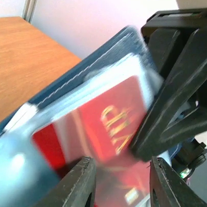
For this photo, is the point at 80,56 or the red card @ 97,129 closer to the camera?
A: the point at 80,56
B: the red card @ 97,129

B: the red card @ 97,129

how far away is the point at 206,10 from the camera in this shot
A: 114.1 centimetres
B: 54.0 centimetres
C: 12.1 centimetres
D: 25.6 centimetres

C: 12.1 centimetres

Is the point at 37,12 less than 150 centimetres out from the lens?
A: Yes
B: No

A: Yes

Range to the point at 196,33?
A: 10.8 centimetres
B: 16.6 centimetres

A: 10.8 centimetres

